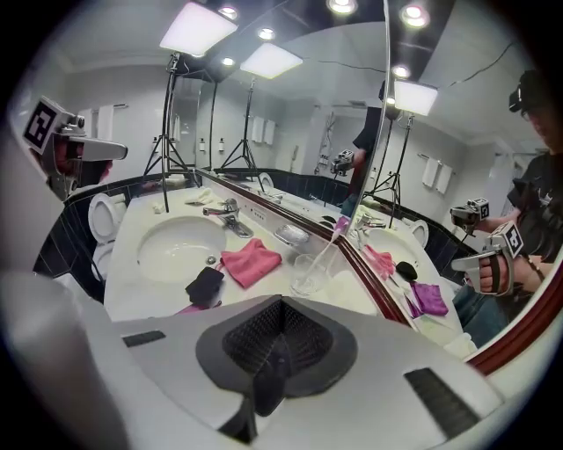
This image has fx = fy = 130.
camera range to point (x=206, y=203) (metres) ... 0.73
depth at point (x=376, y=176) (metres) ... 1.59
point (x=241, y=148) camera range (metres) ... 1.61
distance between point (x=299, y=131) and point (x=281, y=179) (metres) ... 0.86
